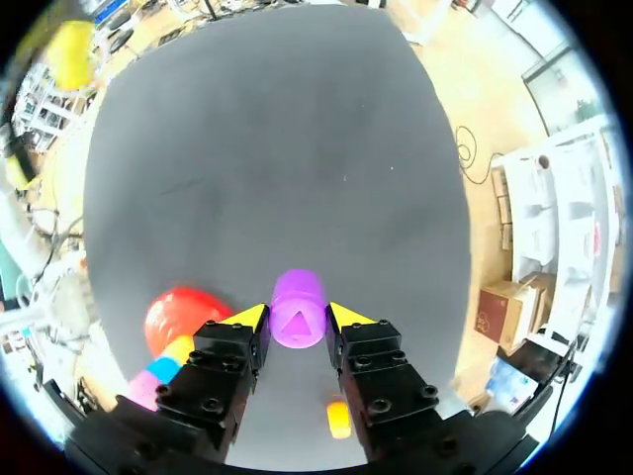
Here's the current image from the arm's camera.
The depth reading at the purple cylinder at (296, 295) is 5 in.
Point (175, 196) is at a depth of 9 in.
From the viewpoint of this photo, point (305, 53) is 9 in away.
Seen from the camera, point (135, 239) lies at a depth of 9 in.
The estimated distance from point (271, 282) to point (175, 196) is 7 in.
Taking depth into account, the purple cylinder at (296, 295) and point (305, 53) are 12 in apart.
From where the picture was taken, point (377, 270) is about 9 in away.
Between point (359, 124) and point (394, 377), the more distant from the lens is point (359, 124).
